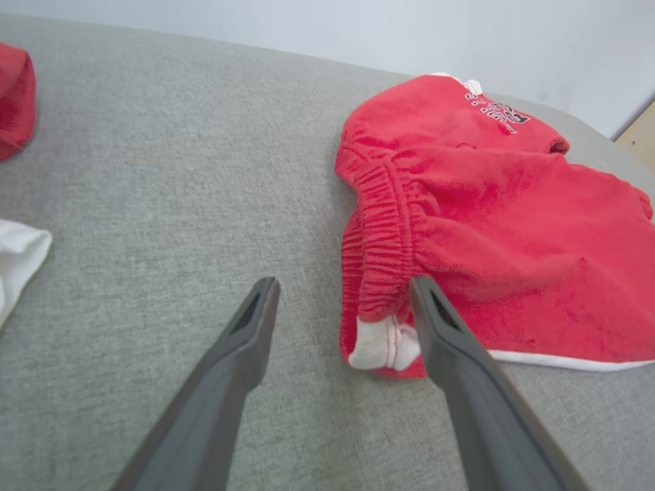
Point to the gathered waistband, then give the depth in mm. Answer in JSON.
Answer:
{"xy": [379, 232], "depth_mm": 121}

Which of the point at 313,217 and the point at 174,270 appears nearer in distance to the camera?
the point at 174,270

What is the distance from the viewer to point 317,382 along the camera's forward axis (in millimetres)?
109

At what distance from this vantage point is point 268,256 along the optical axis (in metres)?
0.134

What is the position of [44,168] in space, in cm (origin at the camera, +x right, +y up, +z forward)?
(-10.8, 2.9, 12.7)

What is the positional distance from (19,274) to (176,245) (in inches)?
1.77

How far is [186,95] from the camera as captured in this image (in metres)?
0.188

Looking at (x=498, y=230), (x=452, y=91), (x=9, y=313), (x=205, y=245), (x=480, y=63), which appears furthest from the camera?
(x=480, y=63)

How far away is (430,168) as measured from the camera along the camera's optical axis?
154 millimetres

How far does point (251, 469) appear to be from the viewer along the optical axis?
0.089m

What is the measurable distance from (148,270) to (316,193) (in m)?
0.082

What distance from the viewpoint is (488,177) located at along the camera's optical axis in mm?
166

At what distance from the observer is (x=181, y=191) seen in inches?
5.53

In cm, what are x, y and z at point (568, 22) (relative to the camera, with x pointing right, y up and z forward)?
(53.0, 49.2, 68.8)

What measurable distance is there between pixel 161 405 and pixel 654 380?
23.3 centimetres

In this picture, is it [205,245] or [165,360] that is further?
[205,245]

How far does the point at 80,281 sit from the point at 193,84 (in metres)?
0.140

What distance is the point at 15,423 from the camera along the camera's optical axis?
0.265 feet
